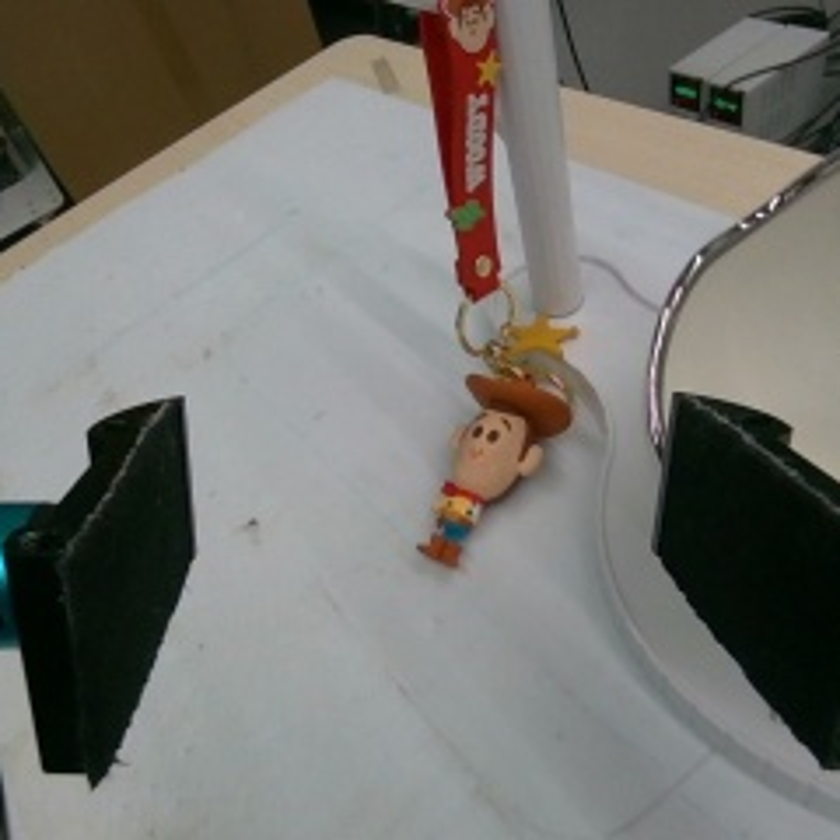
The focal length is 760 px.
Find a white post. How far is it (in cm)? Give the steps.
Pixel: (533, 159)
Edges: (508, 161), (564, 155)
Size in the image = √((564 − 508)² + (161 − 155)²) = 56 px
Actual size ≈ 1.9 cm
Distance from the camera = focal length × actual size ÷ size in the image = 760 × 1.9 ÷ 56 = 25.8 cm
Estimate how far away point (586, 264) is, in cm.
32.4
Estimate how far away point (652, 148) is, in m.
0.404
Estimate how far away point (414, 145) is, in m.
0.451
